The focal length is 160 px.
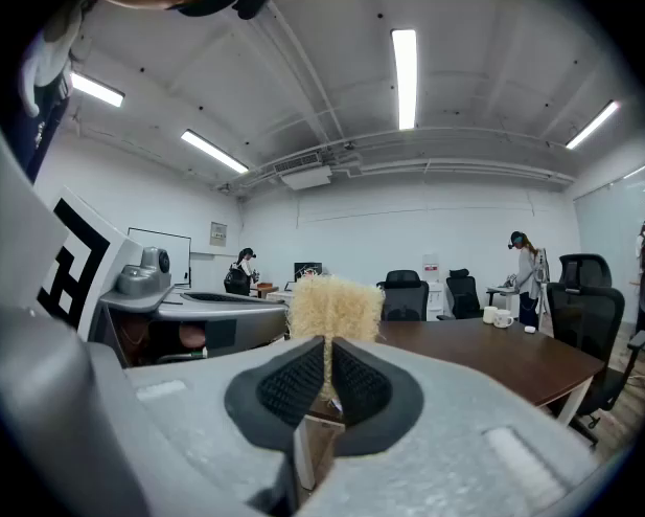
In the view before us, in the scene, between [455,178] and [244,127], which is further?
[455,178]

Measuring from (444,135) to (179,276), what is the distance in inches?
256.93

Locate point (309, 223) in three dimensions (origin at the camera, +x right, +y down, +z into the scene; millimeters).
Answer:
(-316, -882, 3922)

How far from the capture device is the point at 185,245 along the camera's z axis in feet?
9.35

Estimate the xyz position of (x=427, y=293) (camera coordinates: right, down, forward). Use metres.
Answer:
(1.131, 0.380, 1.512)

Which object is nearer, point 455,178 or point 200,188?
point 455,178

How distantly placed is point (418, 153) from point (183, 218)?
5569 mm

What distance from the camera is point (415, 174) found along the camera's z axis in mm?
3198

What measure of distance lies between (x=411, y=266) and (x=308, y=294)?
3.44m

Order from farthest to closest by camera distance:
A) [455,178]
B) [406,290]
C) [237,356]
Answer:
[455,178]
[406,290]
[237,356]

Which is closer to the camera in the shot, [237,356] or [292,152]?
[237,356]

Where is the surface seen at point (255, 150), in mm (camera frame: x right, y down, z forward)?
(-1578, -2545, 3156)

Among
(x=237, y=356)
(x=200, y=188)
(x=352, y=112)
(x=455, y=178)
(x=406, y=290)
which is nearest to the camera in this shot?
(x=237, y=356)

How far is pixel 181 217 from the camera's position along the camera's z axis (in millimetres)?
2930

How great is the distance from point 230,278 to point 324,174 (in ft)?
9.22

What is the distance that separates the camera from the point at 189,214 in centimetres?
313.8

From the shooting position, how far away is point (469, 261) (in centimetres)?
258.6

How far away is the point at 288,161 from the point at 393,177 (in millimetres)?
2458

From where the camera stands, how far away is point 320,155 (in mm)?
2983

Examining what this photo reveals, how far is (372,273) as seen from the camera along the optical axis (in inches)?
128.55

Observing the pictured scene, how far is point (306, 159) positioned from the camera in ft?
9.73

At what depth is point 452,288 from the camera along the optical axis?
8.156 ft

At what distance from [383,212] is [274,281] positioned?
312.0 cm
